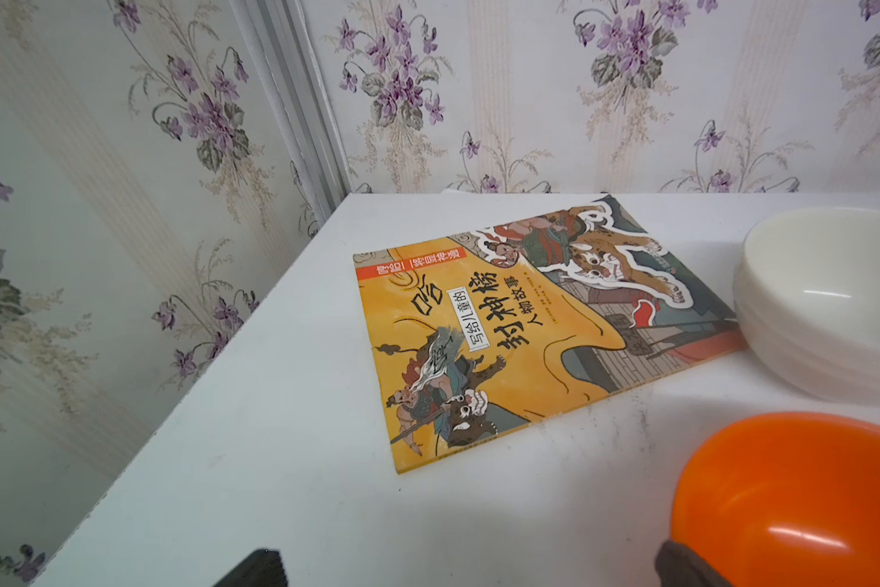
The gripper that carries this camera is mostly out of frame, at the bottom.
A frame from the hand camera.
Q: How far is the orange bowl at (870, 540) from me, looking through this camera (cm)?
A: 13.9 cm
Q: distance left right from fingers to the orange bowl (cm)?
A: 14.2 cm right
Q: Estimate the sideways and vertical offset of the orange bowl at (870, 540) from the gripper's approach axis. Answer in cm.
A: 14.2 cm right / 3.3 cm down
